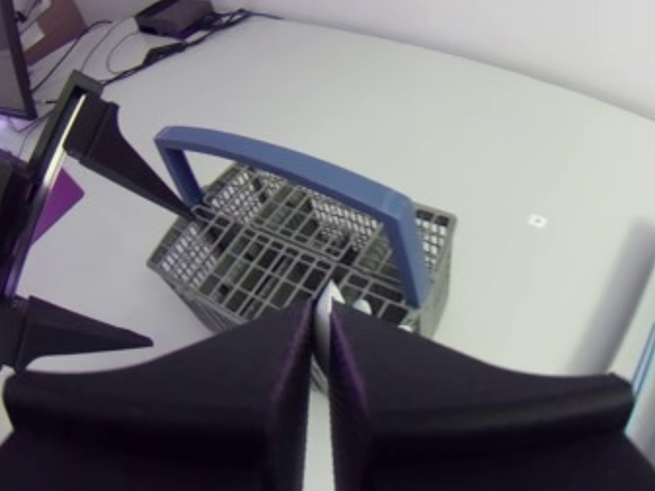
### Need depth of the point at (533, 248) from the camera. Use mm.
Its depth is about 425 millimetres.

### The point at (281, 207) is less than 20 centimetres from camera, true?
No

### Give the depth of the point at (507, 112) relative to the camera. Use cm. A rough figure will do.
55 centimetres or so.

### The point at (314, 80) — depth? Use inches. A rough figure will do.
Maybe 27 inches.

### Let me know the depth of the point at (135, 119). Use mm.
Around 746 millimetres.

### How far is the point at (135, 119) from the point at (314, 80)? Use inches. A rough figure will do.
It's about 14 inches.

